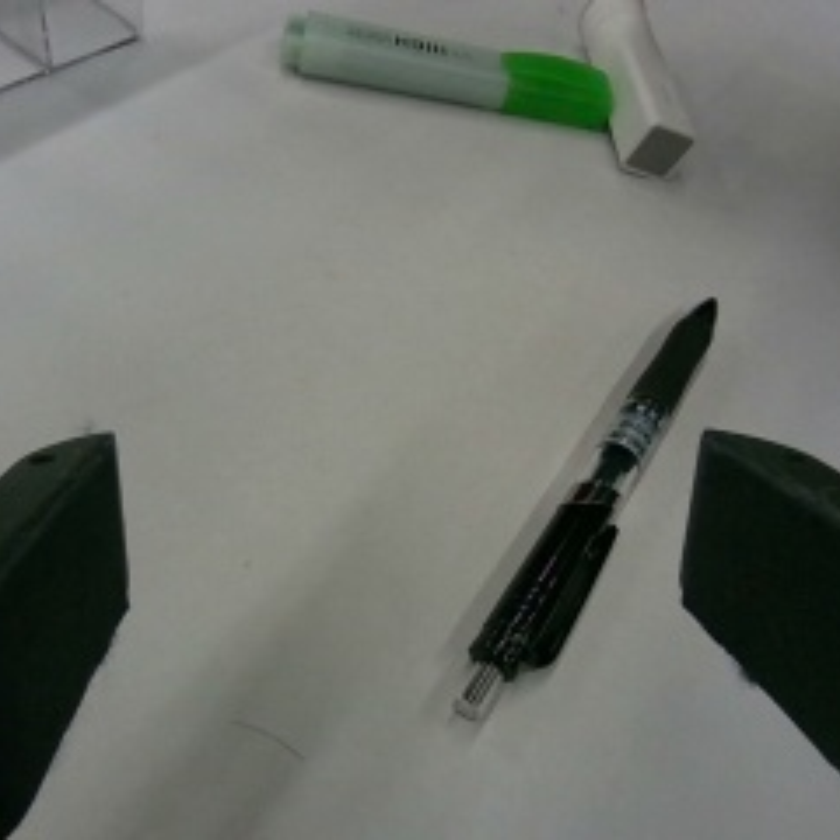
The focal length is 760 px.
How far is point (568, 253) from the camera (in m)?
0.241
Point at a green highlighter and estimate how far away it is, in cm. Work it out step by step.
Pixel: (551, 89)
Edge pixels: (284, 38), (610, 100)
Apparent size = sqrt((610 - 284)^2 + (100 - 38)^2) = 332 px
True size ≈ 12.0 cm
Depth = focal length * true size / apparent size = 760 * 12.0 / 332 = 27.5 cm
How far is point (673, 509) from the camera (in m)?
0.190
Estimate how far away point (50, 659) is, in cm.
7.7
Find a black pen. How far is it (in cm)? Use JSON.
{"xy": [530, 624], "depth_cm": 15.8}
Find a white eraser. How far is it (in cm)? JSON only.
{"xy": [649, 120], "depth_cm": 25.6}
